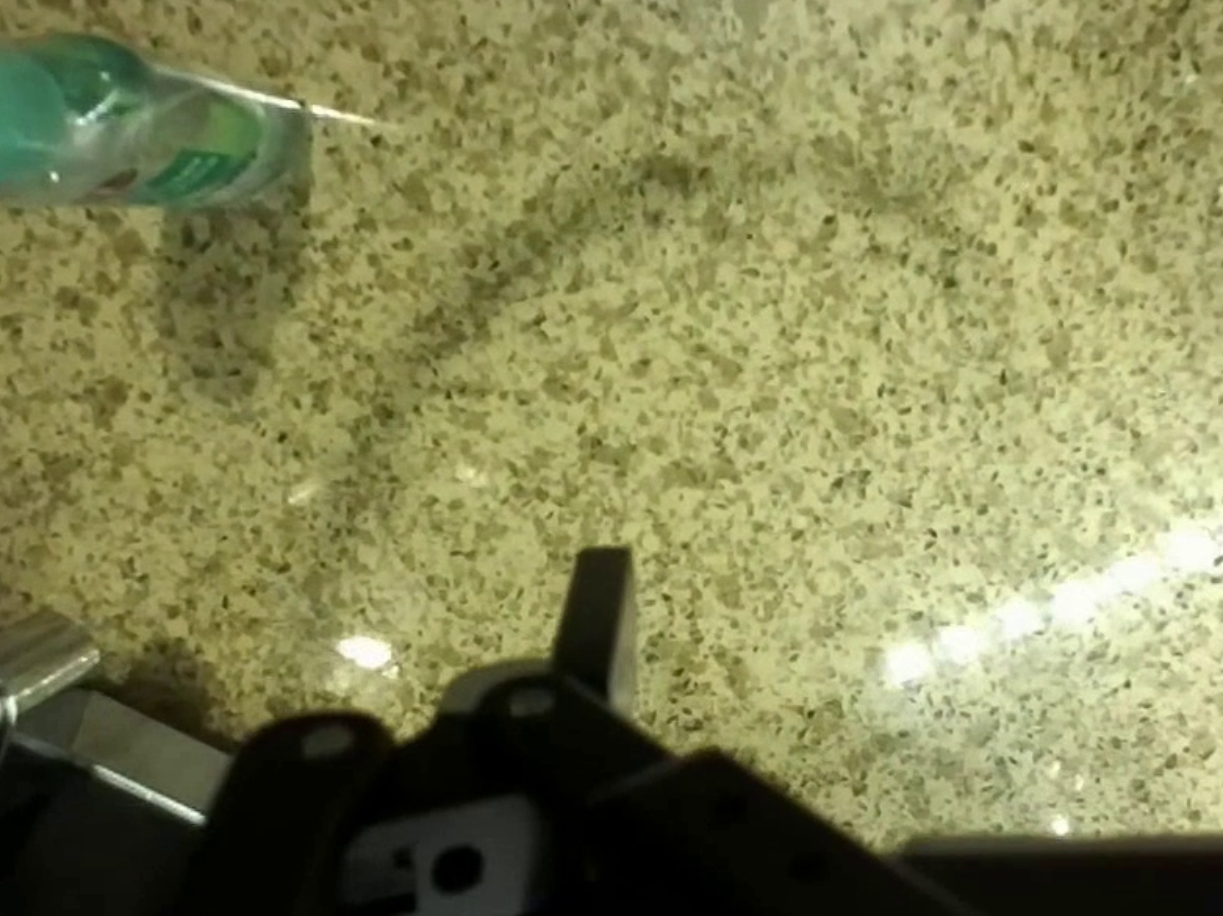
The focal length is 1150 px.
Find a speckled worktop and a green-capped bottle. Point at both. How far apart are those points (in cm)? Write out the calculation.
Speckled worktop: at (824, 357), depth: about 28.7 cm
Green-capped bottle: at (75, 113), depth: about 19.2 cm
Gap across the image: about 13.6 cm
Depth gap = 28.7 - 19.2 = 9.5 cm
Straight-line distance = sqrt(gap across the image^2 + depth gap^2) = sqrt(13.6^2 + 9.5^2) = 16.6 cm
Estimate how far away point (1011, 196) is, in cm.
27.8
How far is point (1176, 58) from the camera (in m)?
0.270
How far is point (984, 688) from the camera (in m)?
0.304
